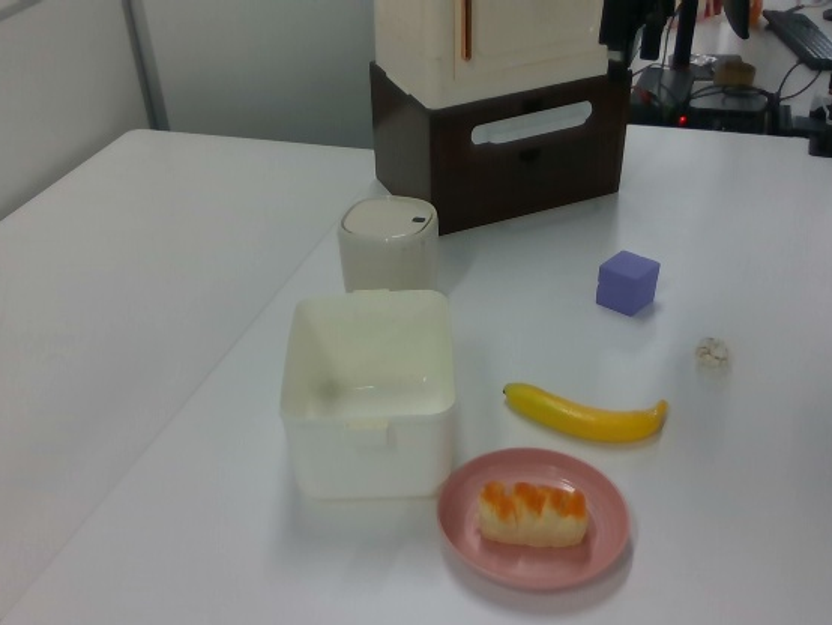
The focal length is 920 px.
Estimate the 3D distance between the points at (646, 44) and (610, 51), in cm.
10.2
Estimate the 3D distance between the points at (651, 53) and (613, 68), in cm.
10.0
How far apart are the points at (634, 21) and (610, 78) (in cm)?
6.4
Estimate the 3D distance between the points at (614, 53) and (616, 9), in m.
0.051
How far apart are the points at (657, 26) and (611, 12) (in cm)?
11.8
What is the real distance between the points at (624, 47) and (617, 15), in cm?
3.9
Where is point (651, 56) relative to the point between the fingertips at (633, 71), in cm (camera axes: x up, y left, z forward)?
2.5, -2.8, 2.3
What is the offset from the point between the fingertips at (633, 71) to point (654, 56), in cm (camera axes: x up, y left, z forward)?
2.5, -3.1, 2.1
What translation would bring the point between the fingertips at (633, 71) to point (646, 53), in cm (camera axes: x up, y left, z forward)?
2.9, -2.3, 2.5
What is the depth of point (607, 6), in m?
0.978
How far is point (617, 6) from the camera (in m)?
0.972
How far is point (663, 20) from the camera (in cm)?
106.2
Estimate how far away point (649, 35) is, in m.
1.080
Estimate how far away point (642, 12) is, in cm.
99.7
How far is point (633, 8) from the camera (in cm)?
99.8
